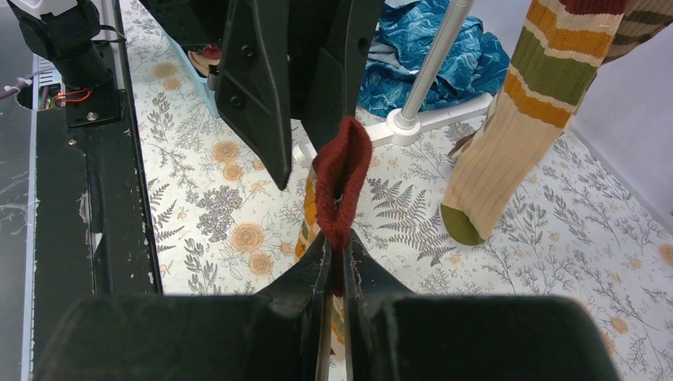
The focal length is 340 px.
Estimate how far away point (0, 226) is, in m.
0.418
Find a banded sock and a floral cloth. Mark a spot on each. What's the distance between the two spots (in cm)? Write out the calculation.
Banded sock: pixel (568, 31), depth ≈ 23.9 cm
Floral cloth: pixel (578, 245), depth ≈ 49.2 cm
Difference across the image ≈ 26.4 cm
Depth difference = 49.2 − 23.9 = 25.3 cm
Straight-line distance = √(difference across the image² + depth difference²) = √(26.4² + 25.3²) = 36.6 cm
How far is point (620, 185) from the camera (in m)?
0.563
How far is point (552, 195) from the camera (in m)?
0.537
